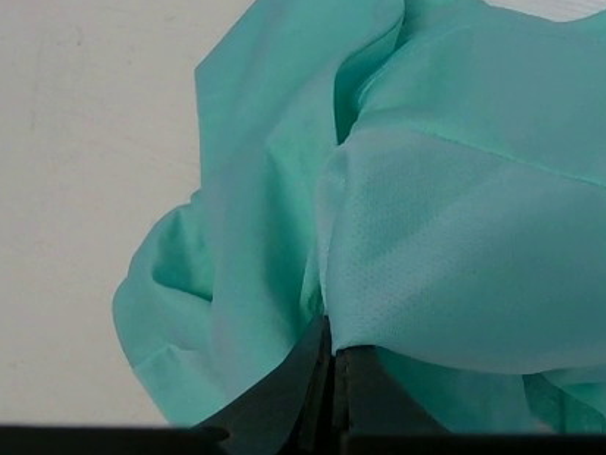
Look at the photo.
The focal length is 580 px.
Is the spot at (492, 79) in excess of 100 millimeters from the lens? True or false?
true
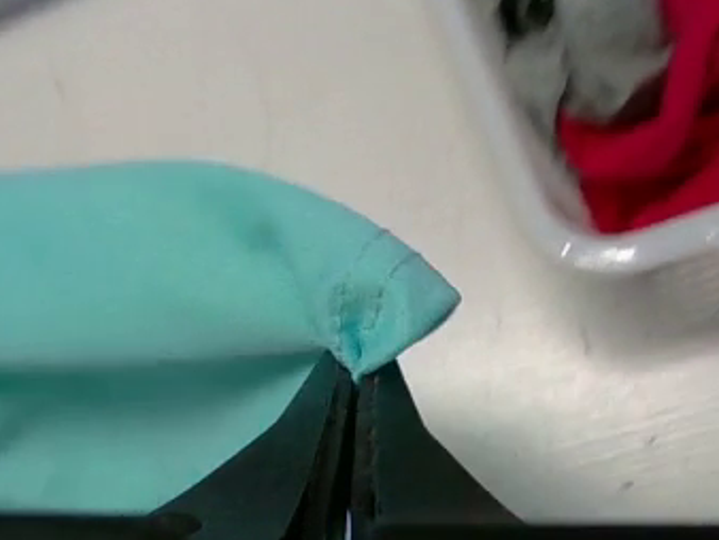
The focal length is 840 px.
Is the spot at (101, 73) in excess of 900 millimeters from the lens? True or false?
false
